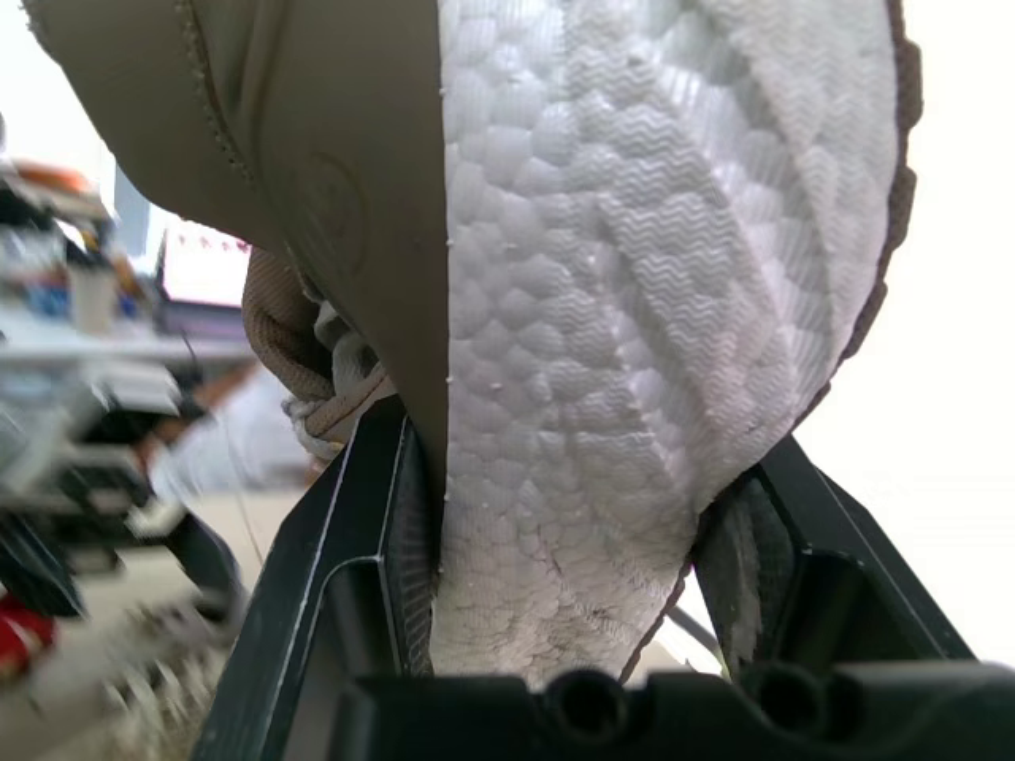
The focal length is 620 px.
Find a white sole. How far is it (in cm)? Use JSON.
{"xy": [671, 167], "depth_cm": 5.7}
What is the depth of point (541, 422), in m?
0.06
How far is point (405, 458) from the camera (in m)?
0.07
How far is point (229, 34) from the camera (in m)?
0.07
